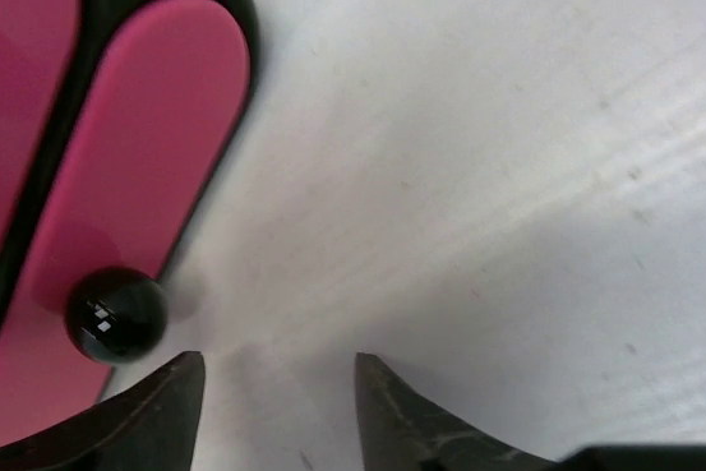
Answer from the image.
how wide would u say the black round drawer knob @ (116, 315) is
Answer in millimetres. ~28 mm
